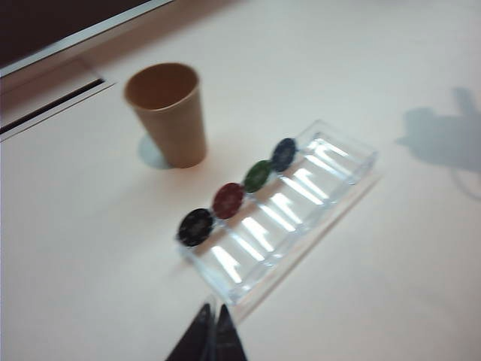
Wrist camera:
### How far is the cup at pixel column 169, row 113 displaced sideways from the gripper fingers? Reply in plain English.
The lateral shift required before the jaws line up with the cup at pixel column 169, row 113 is 6.3 cm left.

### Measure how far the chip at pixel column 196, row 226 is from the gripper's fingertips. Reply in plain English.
Distance from the claw tips to the chip at pixel column 196, row 226 is estimated at 21.1 cm.

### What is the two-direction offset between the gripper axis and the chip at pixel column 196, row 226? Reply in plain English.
To line the gripper up with the chip at pixel column 196, row 226 in its own frame, it should move 3.7 cm left and 10.3 cm down.

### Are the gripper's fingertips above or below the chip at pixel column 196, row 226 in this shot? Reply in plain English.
The gripper's fingertips appear below the chip at pixel column 196, row 226 in the shot.

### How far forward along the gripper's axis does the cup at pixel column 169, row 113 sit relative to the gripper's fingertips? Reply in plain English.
Along the gripper's pointing direction, the cup at pixel column 169, row 113 lies ahead of the fingertips by 23.5 cm.

